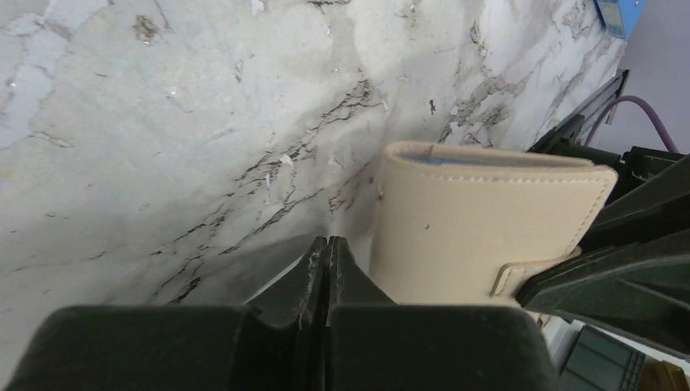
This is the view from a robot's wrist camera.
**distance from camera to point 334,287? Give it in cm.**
9.0cm.

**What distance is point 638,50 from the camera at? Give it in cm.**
53.2cm.

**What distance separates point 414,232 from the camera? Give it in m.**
0.128m.

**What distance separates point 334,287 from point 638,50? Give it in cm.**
67.6cm.

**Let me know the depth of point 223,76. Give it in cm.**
9.8cm.

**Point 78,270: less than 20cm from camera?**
Yes.

